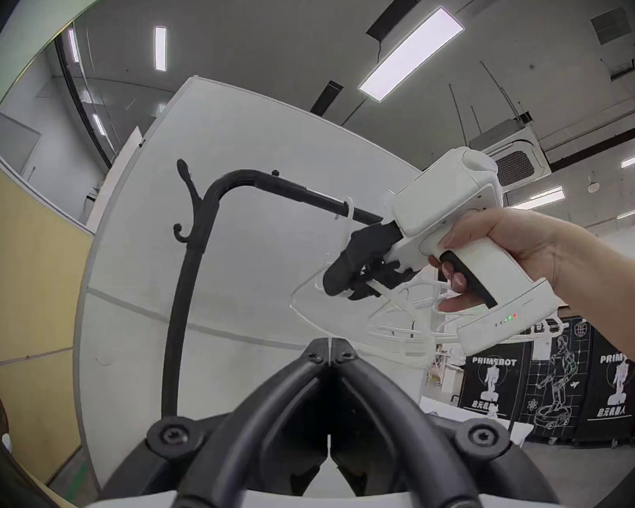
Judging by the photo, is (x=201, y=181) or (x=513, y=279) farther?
(x=201, y=181)

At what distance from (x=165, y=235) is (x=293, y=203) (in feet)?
1.259

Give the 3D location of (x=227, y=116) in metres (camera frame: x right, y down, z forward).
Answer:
(-0.314, -0.466, 0.645)

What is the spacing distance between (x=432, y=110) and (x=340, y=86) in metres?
1.888

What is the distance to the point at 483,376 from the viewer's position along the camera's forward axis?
1.873 meters

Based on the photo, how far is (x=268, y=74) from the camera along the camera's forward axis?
3530 millimetres

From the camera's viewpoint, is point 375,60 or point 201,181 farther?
point 375,60

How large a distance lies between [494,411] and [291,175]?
289.6 cm

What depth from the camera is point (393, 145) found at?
472.3 centimetres

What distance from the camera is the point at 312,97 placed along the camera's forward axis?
13.196 ft

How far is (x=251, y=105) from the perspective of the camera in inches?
27.11

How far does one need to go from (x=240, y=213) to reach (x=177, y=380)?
47.5 cm

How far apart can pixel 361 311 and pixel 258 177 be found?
54.1 centimetres

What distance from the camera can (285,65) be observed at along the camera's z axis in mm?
3313

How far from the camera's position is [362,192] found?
0.795 metres

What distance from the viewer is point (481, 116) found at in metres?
3.111

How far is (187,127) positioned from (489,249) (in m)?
0.818

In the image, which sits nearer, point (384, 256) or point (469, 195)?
point (469, 195)

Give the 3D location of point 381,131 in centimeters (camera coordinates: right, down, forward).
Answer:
(141.4, -273.2, 443.8)

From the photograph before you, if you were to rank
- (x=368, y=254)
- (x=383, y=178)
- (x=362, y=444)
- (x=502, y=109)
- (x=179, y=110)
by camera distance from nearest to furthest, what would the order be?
(x=362, y=444) < (x=368, y=254) < (x=179, y=110) < (x=383, y=178) < (x=502, y=109)

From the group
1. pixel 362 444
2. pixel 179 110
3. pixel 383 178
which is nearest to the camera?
pixel 362 444

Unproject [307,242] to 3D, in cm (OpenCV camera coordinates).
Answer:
(-3.0, -3.5, 67.0)

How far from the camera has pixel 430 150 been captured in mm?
4460
